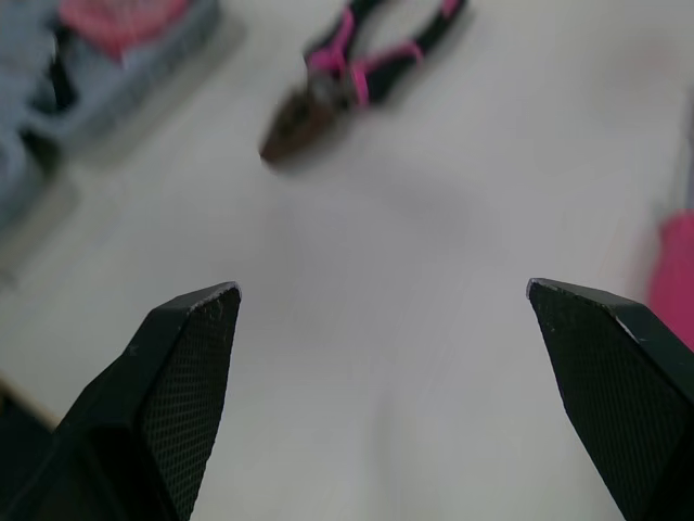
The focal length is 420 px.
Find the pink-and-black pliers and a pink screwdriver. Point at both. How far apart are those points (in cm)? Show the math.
Pink-and-black pliers: pixel (341, 84), depth ≈ 19.9 cm
Pink screwdriver: pixel (670, 292), depth ≈ 15.8 cm
Gap across the image ≈ 15.8 cm
Depth gap = 19.9 − 15.8 = 4.1 cm
Distance = √(gap across the image² + depth gap²) = √(15.8² + 4.1²) = 16.3 cm
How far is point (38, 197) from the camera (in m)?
0.183
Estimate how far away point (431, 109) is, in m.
0.204
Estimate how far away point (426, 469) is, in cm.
14.7
